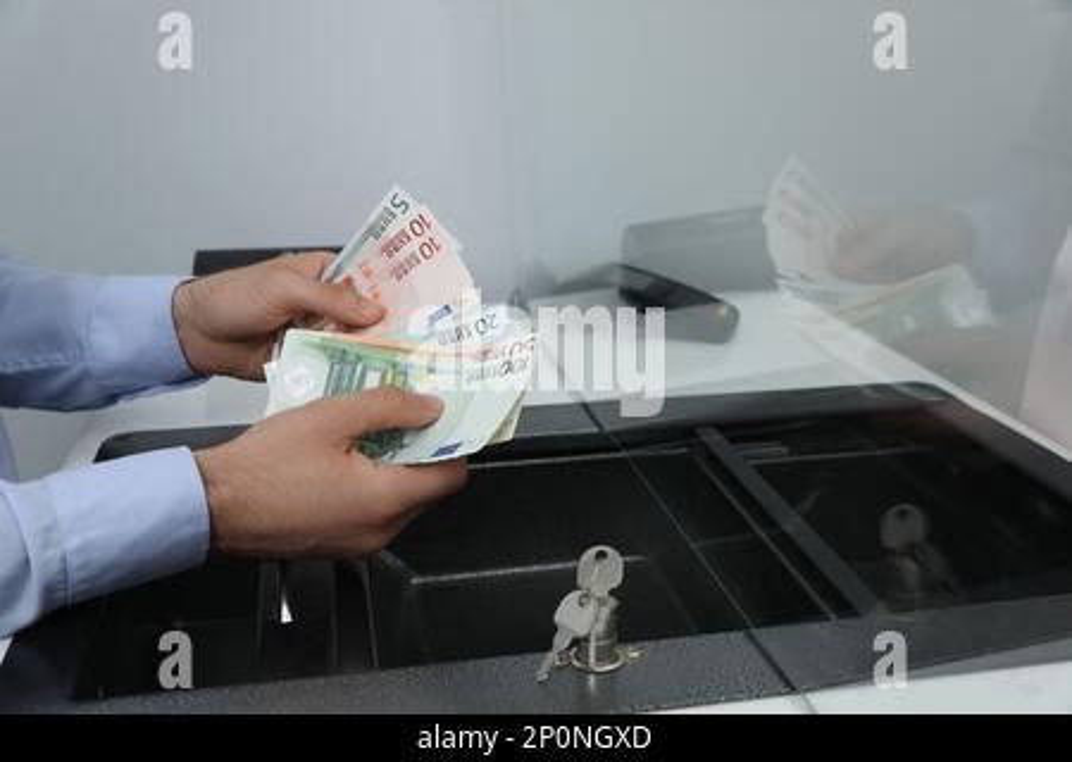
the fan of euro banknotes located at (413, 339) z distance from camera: 39.1 in
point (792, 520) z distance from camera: 36.6 in
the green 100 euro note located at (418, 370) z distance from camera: 38.0 in
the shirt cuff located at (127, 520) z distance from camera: 32.5 in
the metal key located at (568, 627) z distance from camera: 30.4 in
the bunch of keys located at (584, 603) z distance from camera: 30.6 in
